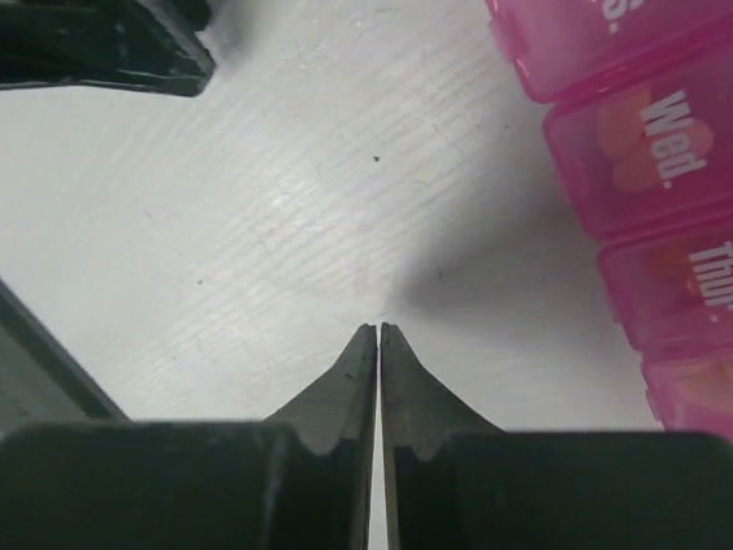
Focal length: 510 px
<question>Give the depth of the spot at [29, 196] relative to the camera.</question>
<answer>Its depth is about 0.22 metres.</answer>
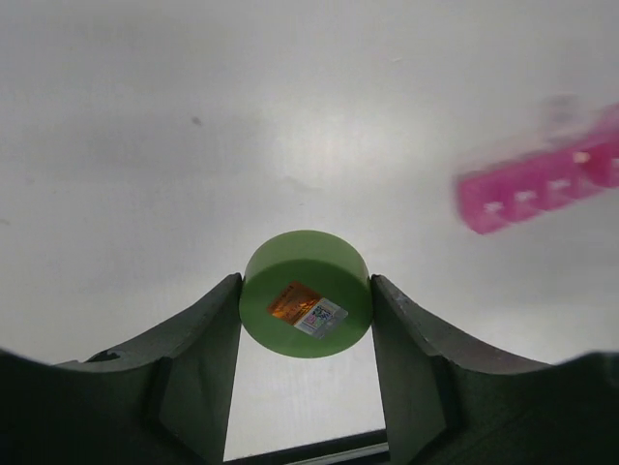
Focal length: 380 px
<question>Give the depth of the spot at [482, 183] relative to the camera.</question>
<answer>Its depth is about 0.26 metres.</answer>
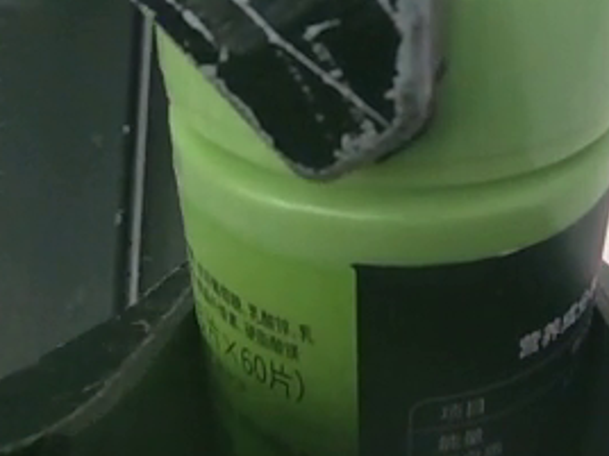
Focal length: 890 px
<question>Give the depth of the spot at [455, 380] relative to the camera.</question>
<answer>Its depth is about 0.09 metres.</answer>
